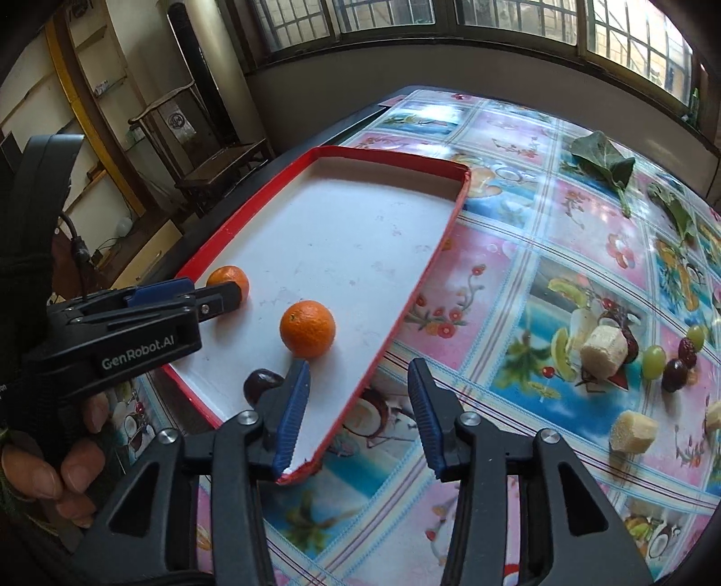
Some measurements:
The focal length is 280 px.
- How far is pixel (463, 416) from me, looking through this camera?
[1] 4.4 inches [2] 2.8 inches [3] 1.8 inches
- 2
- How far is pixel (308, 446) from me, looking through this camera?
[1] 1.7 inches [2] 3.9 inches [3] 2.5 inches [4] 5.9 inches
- 4
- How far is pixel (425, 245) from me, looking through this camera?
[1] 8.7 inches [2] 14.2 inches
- 1
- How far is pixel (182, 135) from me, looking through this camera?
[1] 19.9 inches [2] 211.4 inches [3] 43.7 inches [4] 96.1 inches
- 3
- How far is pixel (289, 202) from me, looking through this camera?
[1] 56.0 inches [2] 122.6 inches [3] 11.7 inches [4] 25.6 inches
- 3
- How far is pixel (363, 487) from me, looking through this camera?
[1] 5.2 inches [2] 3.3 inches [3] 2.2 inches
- 1
